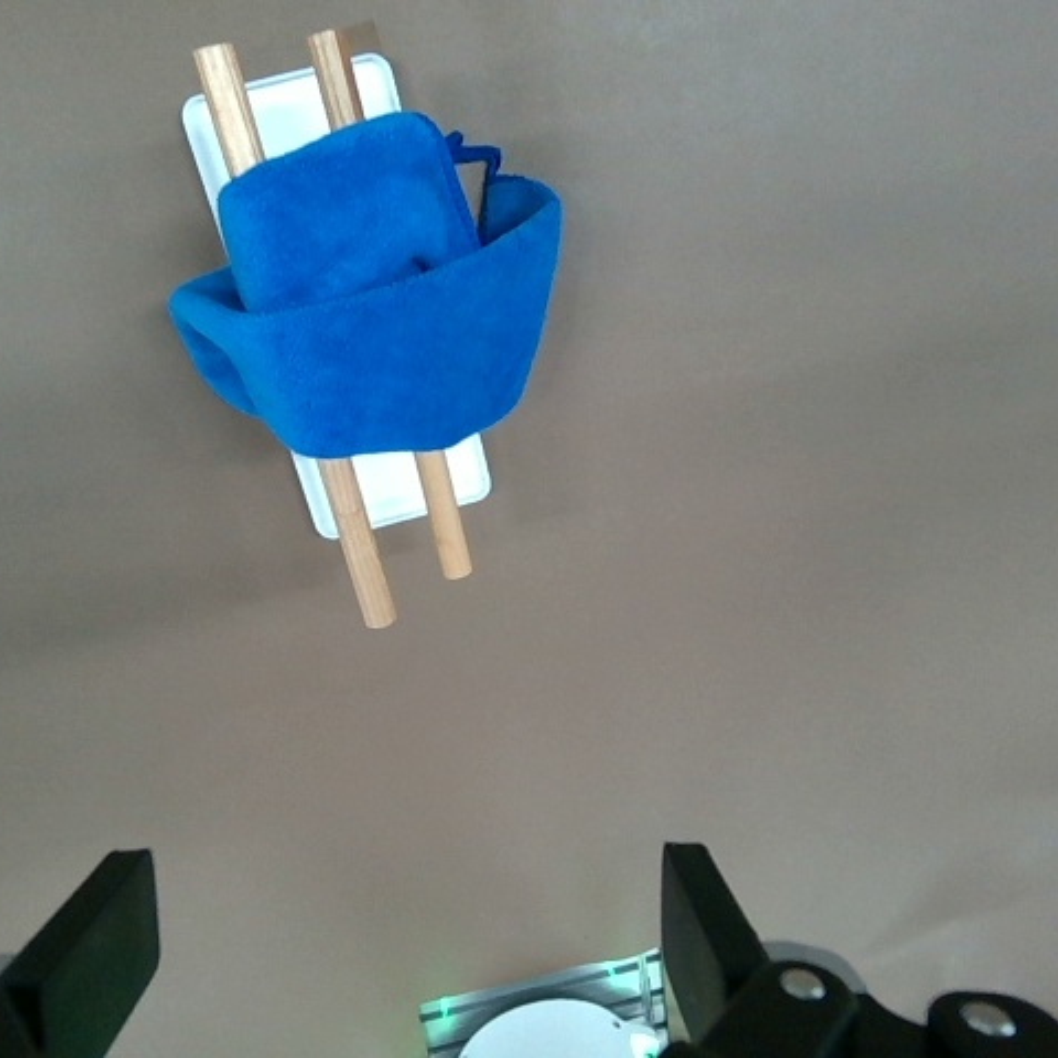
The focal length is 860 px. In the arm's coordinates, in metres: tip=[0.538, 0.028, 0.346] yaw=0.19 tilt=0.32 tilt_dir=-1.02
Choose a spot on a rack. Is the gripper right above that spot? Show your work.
Rack: pixel (351, 512)
Going straight down, the gripper lands at: (375, 420)
Gap right in the picture: about -0.014 m
Gap up in the picture: about -0.009 m
Picture right, in the arm's axes = (cos(yaw), sin(yaw)) = (cos(0.19), sin(0.19)) = (0.982, 0.189)
Picture up, in the arm's axes = (-sin(yaw), cos(yaw)) = (-0.189, 0.982)
Move = gap right * picture right + gap up * picture up = -0.014 * (0.982, 0.189) + (-0.009) * (-0.189, 0.982) = (-0.012, -0.011) m
Goal = tip + move = (0.538, 0.028) + (-0.012, -0.011) = (0.526, 0.017) m
Distance to move = sqrt((-0.012)^2 + (-0.011)^2) = 0.016 m
Lined up (within 0.02 m)? 0.016 < 0.02, so yes
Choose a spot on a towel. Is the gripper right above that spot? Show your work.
Towel: pixel (364, 307)
Going straight down, the gripper lands at: (375, 420)
Gap right in the picture: about -0.002 m
Gap up in the picture: about 0.079 m
Picture right, in the arm's axes = (cos(yaw), sin(yaw)) = (cos(0.19), sin(0.19)) = (0.982, 0.189)
Picture up, in the arm's axes = (-sin(yaw), cos(yaw)) = (-0.189, 0.982)
Move = gap right * picture right + gap up * picture up = -0.002 * (0.982, 0.189) + 0.079 * (-0.189, 0.982) = (-0.017, 0.077) m
Goal = tip + move = (0.538, 0.028) + (-0.017, 0.077) = (0.521, 0.105) m
Distance to move = sqrt((-0.017)^2 + 0.077^2) = 0.079 m
Lined up (within 0.02 m)? 0.079 >= 0.02, so no
